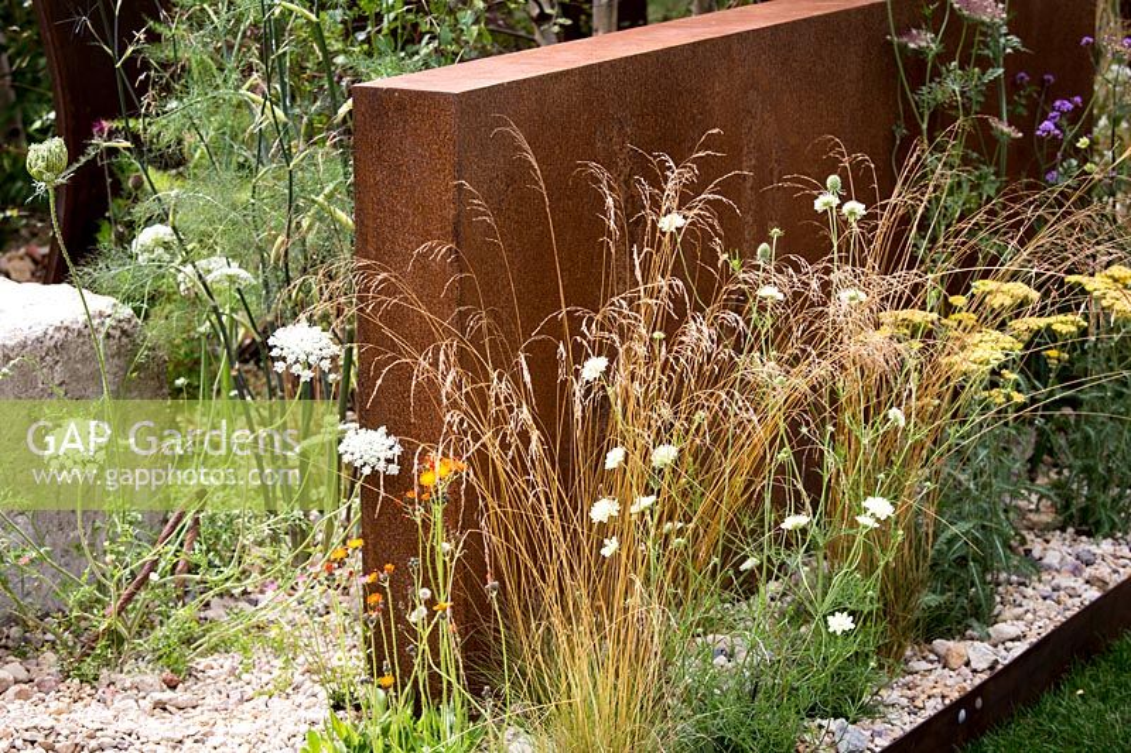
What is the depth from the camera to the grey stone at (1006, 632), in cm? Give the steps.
Opposite edges: (989, 636), (1022, 627)
Physical span across the line of sight ≈ 9.9 cm
Span in pixels = √((1022 − 989)² + (636 − 627)²) = 34 px
Focal length ≈ 1470 px
Depth = focal length × physical span ÷ span in pixels = 1470 × 9.9 ÷ 34 = 428.0 cm
